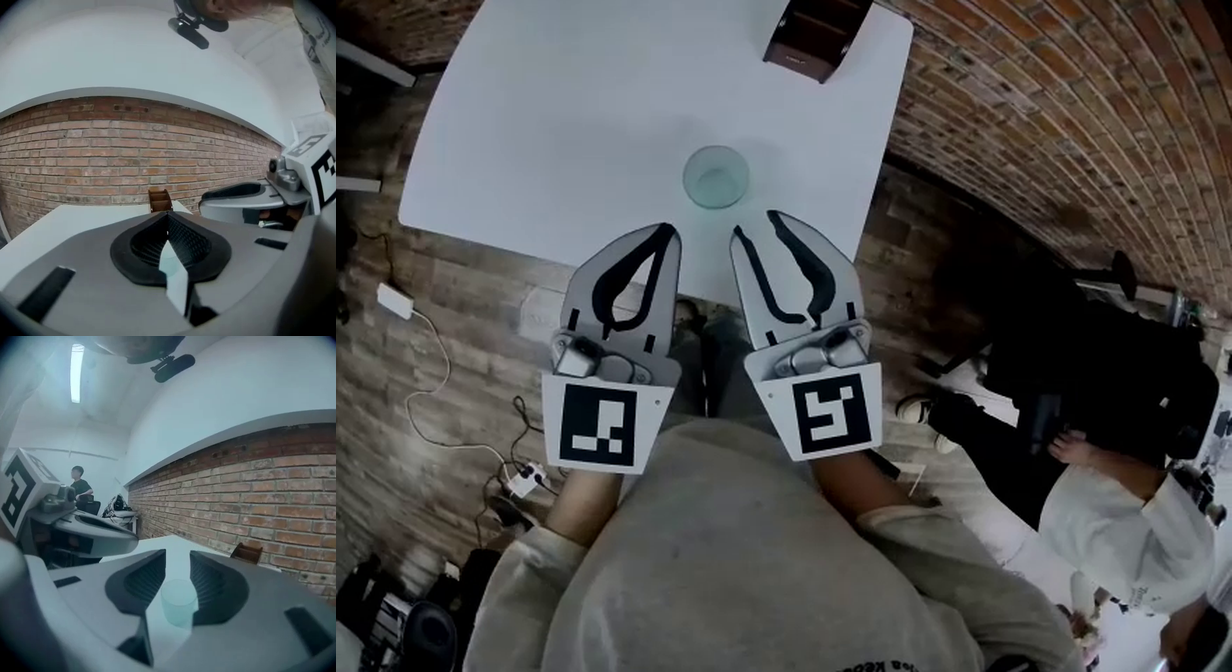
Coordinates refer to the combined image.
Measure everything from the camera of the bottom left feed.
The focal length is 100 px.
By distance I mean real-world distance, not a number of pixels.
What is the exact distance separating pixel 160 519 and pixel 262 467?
0.988 metres

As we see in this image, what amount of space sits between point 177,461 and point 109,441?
2347mm

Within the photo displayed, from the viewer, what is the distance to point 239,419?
1.000 feet

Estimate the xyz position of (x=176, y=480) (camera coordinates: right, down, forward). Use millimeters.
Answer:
(79, -214, 891)

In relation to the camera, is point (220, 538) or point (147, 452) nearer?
point (220, 538)

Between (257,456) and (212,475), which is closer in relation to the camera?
(257,456)

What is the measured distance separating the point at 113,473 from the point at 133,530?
5.040 ft

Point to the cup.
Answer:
(178,601)

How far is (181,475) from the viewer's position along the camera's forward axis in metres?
0.842

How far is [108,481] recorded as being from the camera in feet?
7.234

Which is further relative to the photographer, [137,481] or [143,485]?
[137,481]

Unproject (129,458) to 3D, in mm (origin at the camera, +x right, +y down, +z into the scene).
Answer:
(-879, -998, 2044)

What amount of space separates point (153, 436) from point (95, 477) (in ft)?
5.927

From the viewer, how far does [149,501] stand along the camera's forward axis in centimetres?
135.0

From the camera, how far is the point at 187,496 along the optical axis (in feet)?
2.533

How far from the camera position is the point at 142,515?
4.974ft

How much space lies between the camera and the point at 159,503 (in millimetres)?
1116

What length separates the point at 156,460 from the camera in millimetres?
952
